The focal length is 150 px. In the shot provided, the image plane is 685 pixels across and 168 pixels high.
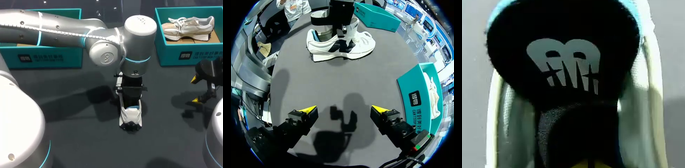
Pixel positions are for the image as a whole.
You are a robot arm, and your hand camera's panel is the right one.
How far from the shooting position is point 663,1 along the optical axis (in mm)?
175

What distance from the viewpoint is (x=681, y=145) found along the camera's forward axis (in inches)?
4.92

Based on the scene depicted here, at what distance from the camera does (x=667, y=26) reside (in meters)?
0.162

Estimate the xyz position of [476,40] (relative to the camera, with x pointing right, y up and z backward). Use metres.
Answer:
(-0.138, 0.064, -0.176)

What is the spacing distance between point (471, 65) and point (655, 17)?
0.246 m

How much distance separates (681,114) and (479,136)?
0.754 ft

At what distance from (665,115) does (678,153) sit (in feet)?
0.156

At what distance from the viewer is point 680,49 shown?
154 millimetres

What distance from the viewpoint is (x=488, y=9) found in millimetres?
189

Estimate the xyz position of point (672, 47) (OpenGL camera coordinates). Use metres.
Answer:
(0.118, 0.050, -0.155)

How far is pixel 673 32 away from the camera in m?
0.160

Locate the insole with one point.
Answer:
[564,47]

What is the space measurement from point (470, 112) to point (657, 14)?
0.265 meters

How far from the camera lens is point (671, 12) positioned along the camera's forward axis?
169 millimetres

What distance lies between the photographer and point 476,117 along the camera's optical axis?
0.489 feet
